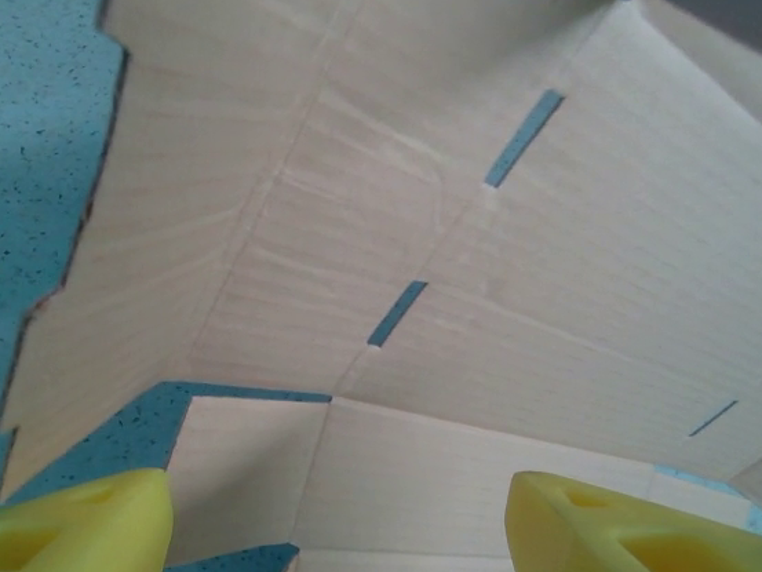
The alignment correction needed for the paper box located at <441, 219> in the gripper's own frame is 19 millimeters right and 40 millimeters up.
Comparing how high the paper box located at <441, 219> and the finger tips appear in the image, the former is higher.
